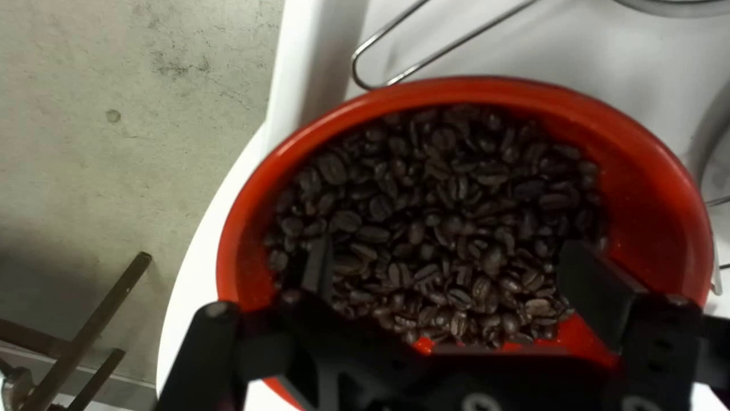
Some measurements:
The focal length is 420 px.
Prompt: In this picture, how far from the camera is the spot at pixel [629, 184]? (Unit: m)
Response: 0.14 m

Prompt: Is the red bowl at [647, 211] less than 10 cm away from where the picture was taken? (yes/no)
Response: no

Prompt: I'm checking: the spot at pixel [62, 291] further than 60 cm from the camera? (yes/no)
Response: yes

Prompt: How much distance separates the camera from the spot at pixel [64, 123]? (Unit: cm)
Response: 102 cm

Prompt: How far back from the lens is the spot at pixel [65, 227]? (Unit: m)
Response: 1.17 m

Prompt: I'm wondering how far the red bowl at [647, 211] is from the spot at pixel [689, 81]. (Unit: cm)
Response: 5 cm

